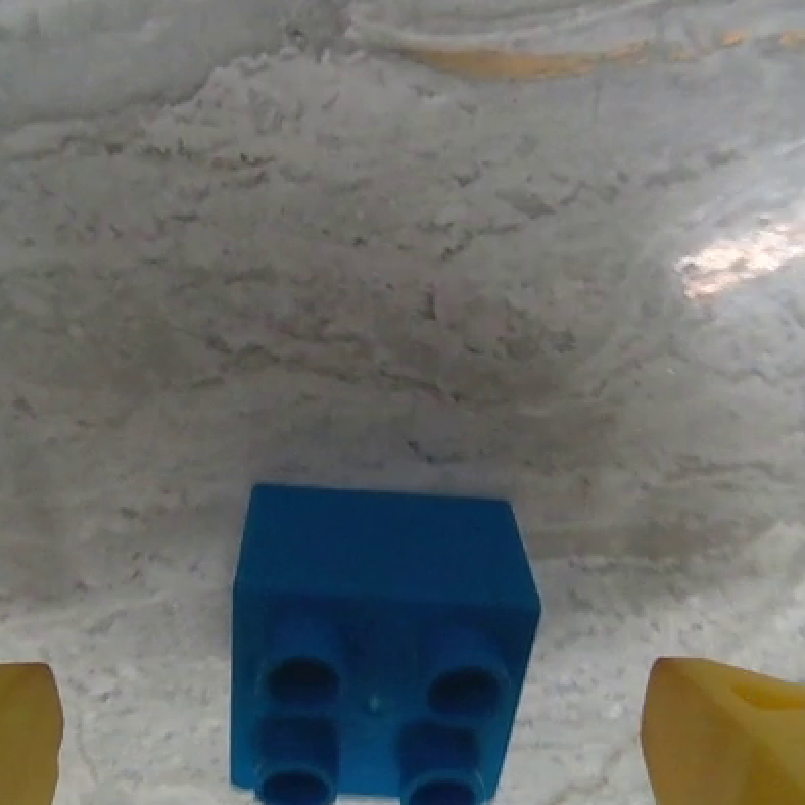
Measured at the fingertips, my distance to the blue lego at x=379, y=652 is 1.3 cm.
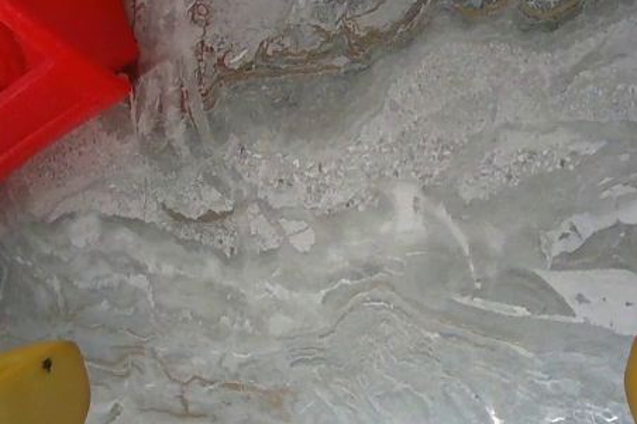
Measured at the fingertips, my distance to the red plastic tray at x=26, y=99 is 19.2 cm.
